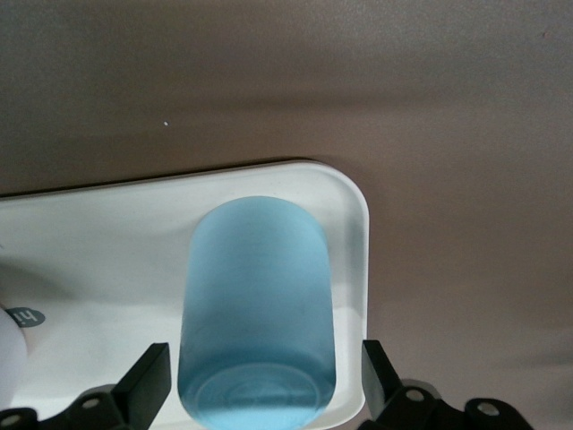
Point (422, 294) has a depth from the camera of 223 millimetres.
Of point (302, 339) and point (470, 171), the one sitting further away is point (470, 171).
The segment joining point (422, 294) and point (470, 171) has a length of 85 millimetres.
In camera coordinates, point (182, 380) has a depth of 117 millimetres.
Point (97, 182) sits 167 millimetres from the camera.
From where the picture was taken, point (58, 416) is about 108 millimetres away.
